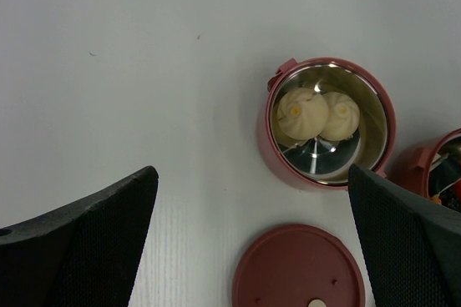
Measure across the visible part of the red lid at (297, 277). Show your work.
Actual size ≈ 14.0 cm
Endpoints: (235, 277), (361, 277)
Apparent size = 361 - 235 = 126 px
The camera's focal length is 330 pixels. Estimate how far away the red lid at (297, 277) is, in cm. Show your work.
Depth = focal length · actual size / apparent size = 330 · 14.0 / 126 = 36.7 cm
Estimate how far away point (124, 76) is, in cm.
39.2
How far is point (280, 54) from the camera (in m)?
0.424
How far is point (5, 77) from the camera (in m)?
0.373
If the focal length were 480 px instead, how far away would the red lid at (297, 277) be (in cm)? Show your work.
Depth = focal length · actual size / apparent size = 480 · 14.0 / 126 = 53.3 cm
